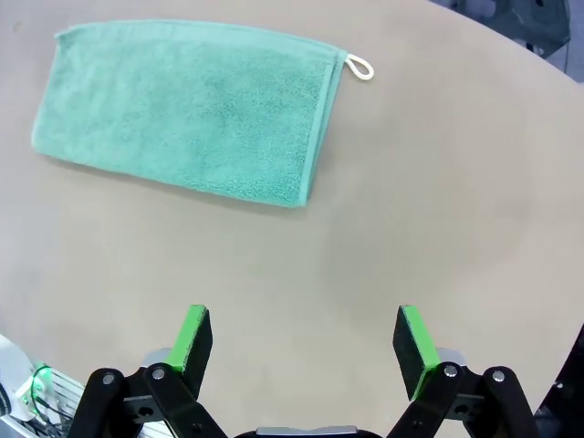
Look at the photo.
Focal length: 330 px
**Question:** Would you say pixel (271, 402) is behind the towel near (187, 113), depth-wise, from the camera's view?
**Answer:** Yes.

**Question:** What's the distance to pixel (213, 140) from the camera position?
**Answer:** 0.315 metres.

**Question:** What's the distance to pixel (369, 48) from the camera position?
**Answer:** 0.295 metres.

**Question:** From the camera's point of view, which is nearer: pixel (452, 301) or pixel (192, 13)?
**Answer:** Pixel (192, 13).

